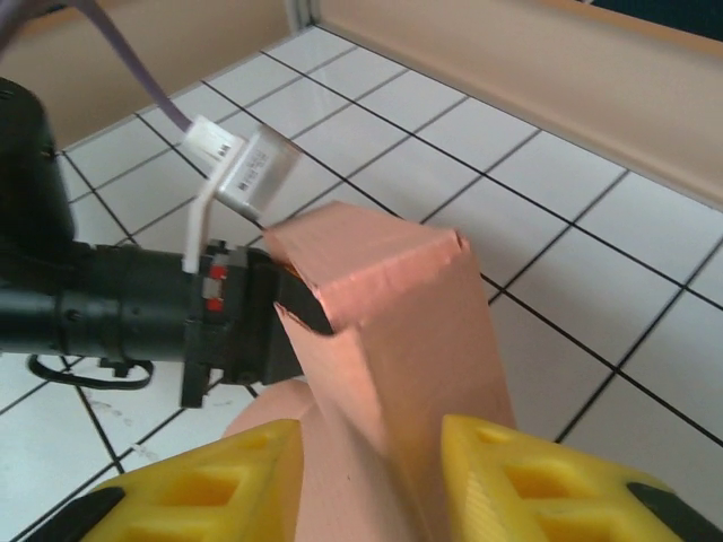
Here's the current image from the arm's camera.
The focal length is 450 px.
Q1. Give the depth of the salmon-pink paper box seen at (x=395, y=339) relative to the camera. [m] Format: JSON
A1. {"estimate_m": 0.102}

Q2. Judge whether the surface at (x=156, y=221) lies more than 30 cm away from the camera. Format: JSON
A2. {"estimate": true}

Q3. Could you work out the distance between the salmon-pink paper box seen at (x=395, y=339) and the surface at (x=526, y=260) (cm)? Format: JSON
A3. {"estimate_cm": 31.1}

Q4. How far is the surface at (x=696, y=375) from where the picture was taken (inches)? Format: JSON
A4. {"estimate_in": 12.1}

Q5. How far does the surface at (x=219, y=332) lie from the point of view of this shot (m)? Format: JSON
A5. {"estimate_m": 0.193}

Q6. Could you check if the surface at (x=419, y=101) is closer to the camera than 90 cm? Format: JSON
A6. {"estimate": true}

